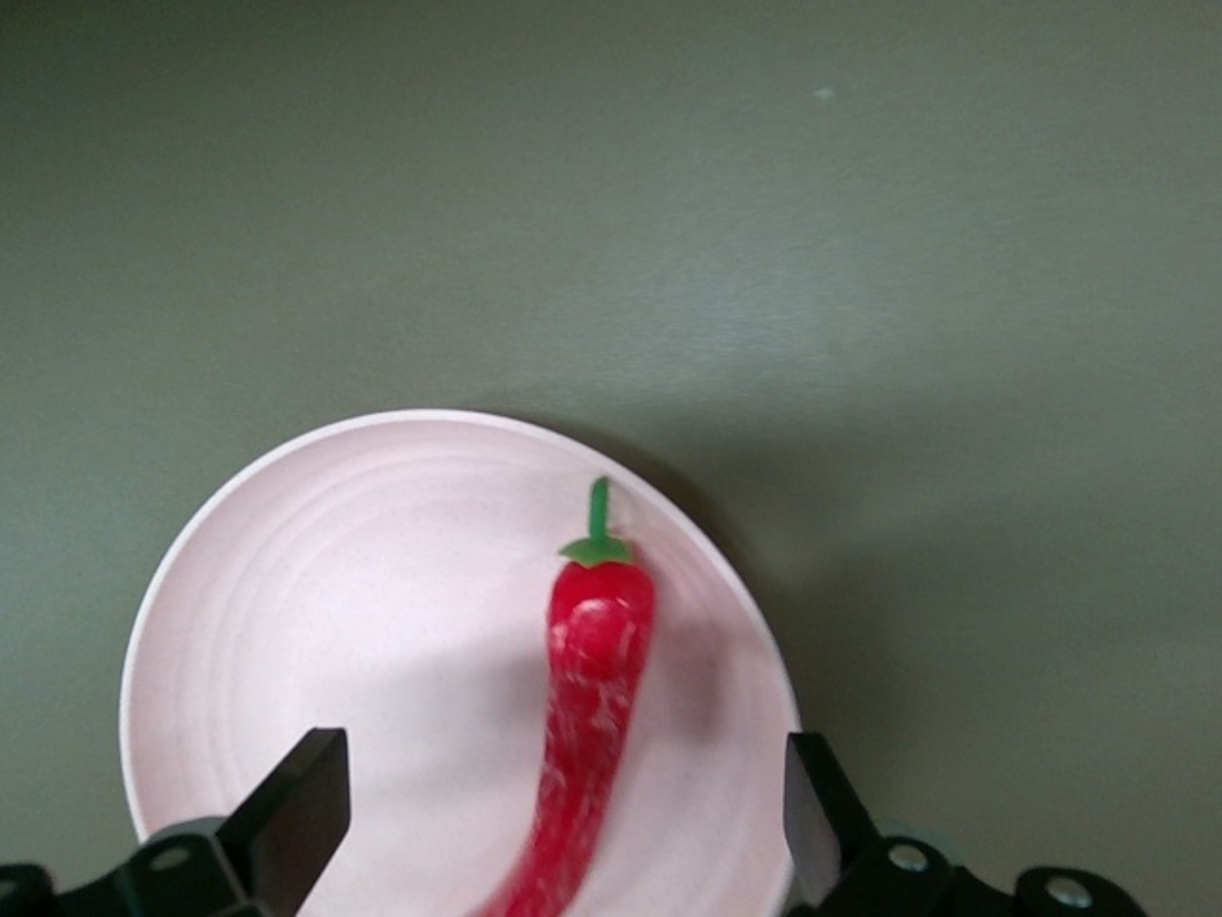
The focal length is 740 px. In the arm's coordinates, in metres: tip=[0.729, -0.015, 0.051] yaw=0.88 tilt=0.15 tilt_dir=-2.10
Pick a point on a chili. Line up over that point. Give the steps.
Chili: pixel (583, 719)
Where the gripper would land: (593, 694)
Error right in the image ≈ -0.002 m
Error up in the image ≈ -0.007 m
Image right, in the arm's axes = (cos(yaw), sin(yaw)) = (cos(0.88), sin(0.88)) = (0.637, 0.771)
Image up, in the arm's axes = (-sin(yaw), cos(yaw)) = (-0.771, 0.637)
Move = error right · image right + error up · image up = -0.002 · (0.637, 0.771) + (-0.007) · (-0.771, 0.637) = (0.004, -0.006) m
Goal = tip + move = (0.729, -0.015) + (0.004, -0.006) = (0.733, -0.021) m
Length of the move = √(0.004² + (-0.006)²) = 0.007 m
Already lined up (within 0.02 m)? 0.007 < 0.02, so yes
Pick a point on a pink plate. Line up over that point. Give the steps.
Pink plate: pixel (344, 595)
Where the gripper would land: (593, 694)
Error right in the image ≈ -0.080 m
Error up in the image ≈ 0.018 m
Image right, in the arm's axes = (cos(yaw), sin(yaw)) = (cos(0.88), sin(0.88)) = (0.637, 0.771)
Image up, in the arm's axes = (-sin(yaw), cos(yaw)) = (-0.771, 0.637)
Move = error right · image right + error up · image up = -0.080 · (0.637, 0.771) + 0.018 · (-0.771, 0.637) = (-0.065, -0.050) m
Goal = tip + move = (0.729, -0.015) + (-0.065, -0.050) = (0.664, -0.065) m
Length of the move = √((-0.065)² + (-0.050)²) = 0.082 m
Already lined up (within 0.02 m)? 0.082 ≥ 0.02, so no
